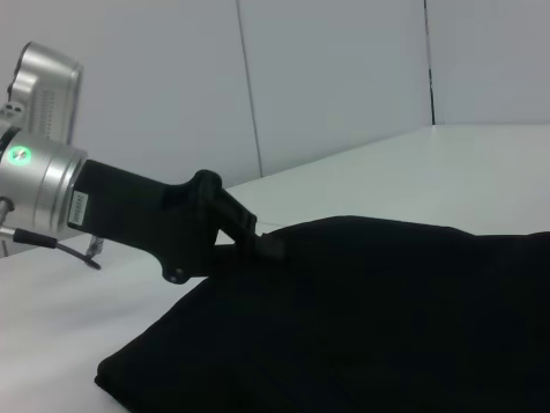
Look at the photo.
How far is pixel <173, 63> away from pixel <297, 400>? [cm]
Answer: 67.9 cm
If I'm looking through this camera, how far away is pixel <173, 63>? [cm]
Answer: 97.6 cm
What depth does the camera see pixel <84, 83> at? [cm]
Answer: 90.2 cm
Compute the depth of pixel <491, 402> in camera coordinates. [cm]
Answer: 36.4 cm
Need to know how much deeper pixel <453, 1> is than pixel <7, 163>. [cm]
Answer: 77.8 cm
